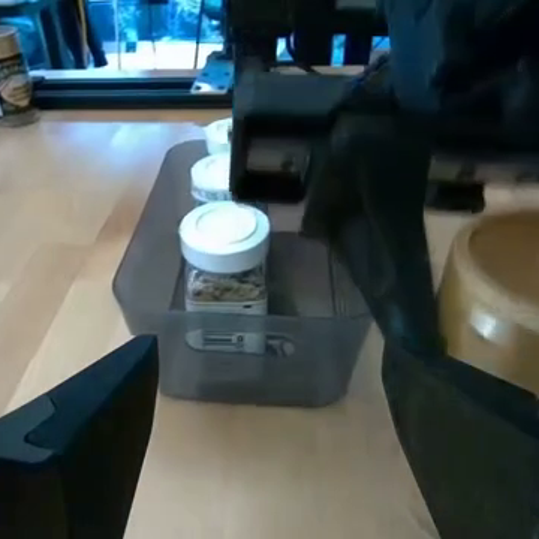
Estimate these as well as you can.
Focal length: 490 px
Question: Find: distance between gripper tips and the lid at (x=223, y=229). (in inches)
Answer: 5.3

